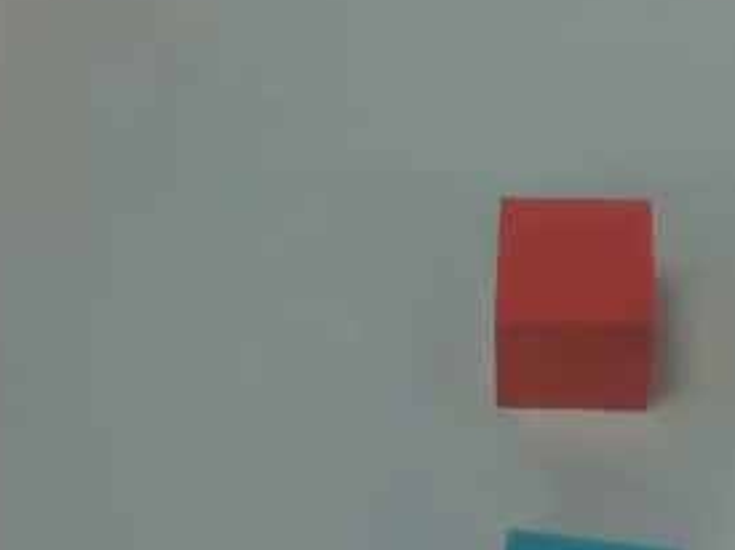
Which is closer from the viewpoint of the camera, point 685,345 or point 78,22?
point 685,345

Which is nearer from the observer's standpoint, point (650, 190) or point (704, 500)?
point (704, 500)

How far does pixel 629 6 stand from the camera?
51.7cm

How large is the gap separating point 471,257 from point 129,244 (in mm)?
98

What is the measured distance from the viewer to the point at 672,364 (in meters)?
0.423

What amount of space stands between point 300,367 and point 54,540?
0.079 m

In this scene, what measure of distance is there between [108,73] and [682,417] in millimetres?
215

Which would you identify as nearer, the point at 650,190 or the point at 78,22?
the point at 650,190

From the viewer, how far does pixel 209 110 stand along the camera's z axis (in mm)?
498

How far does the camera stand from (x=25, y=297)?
0.453 m

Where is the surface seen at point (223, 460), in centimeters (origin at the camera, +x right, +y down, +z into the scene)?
(-3.7, 4.8, 41.2)

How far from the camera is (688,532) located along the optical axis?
38.9 cm

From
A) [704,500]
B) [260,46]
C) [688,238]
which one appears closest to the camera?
[704,500]

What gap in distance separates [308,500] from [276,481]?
0.010m

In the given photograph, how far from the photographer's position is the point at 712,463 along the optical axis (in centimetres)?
40.2

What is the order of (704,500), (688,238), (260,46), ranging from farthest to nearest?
1. (260,46)
2. (688,238)
3. (704,500)

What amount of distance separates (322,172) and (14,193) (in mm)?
90

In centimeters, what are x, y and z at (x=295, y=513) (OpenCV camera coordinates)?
(-1.8, 6.0, 40.0)

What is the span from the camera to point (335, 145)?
485 mm

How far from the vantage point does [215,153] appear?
485 millimetres

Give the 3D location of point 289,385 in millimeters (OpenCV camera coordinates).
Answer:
(-21, 29, 426)

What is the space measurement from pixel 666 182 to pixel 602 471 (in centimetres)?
10.3

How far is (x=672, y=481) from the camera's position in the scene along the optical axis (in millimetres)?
399
